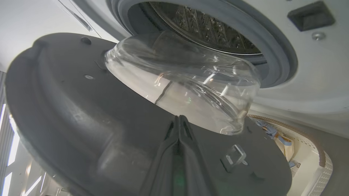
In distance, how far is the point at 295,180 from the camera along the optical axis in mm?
385

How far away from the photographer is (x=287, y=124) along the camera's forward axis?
0.360m

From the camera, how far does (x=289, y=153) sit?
0.400 metres

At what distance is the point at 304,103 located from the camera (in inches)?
8.89

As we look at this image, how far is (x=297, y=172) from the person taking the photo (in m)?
0.389

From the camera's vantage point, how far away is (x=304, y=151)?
1.278ft

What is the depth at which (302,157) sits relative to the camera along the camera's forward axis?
1.273 feet
